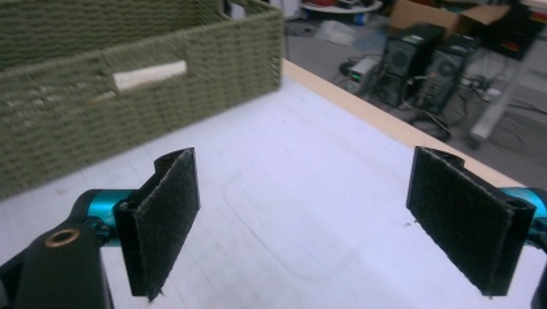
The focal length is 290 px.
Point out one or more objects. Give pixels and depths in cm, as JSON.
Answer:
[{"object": "cloth", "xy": [149, 74], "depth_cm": 31.6}, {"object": "basket", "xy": [126, 100], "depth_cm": 31.6}]

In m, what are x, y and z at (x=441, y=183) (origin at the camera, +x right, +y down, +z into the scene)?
(0.050, 0.009, 0.085)

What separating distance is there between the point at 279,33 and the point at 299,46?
201.9cm

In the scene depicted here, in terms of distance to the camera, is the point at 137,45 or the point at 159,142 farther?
the point at 159,142

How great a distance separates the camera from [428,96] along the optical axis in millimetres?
1564

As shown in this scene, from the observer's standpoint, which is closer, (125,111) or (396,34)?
(125,111)

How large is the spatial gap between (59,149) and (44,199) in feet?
0.174

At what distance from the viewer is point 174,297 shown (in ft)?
0.737

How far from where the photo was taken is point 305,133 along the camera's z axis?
1.259ft

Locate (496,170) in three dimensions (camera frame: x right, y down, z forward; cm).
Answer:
(103.3, 7.3, 131.4)

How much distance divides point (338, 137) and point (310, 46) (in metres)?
2.104

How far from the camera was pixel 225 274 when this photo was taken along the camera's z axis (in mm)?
240

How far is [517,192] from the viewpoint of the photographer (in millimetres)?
74

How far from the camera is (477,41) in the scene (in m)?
1.521

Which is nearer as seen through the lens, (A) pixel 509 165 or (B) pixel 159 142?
(B) pixel 159 142

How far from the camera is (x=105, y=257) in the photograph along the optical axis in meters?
0.247

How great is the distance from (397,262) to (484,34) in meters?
2.713

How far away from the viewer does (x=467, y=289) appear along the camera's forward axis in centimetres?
23.6
